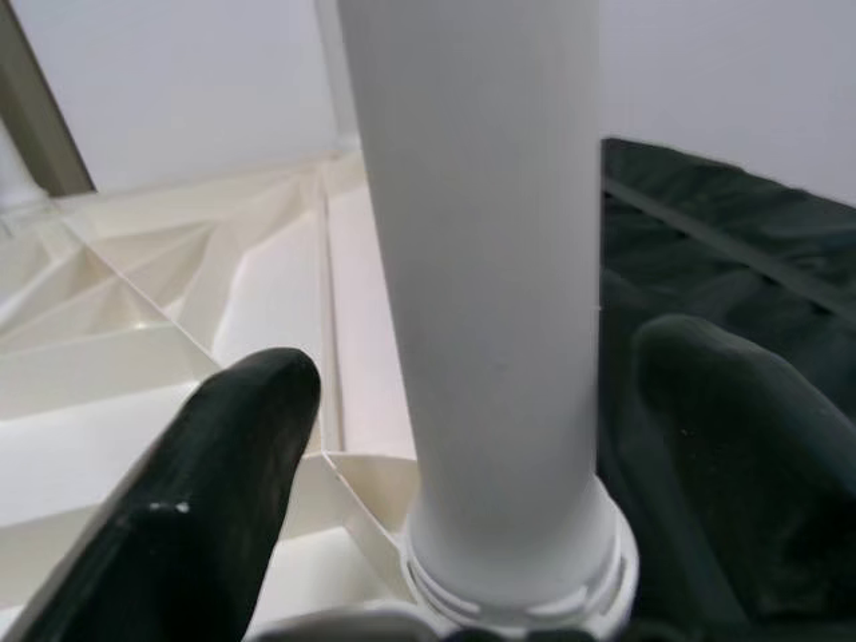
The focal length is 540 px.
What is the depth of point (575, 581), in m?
0.085
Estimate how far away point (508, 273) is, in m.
0.072
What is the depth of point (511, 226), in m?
0.070
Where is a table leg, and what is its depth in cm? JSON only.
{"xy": [482, 268], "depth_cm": 7.1}
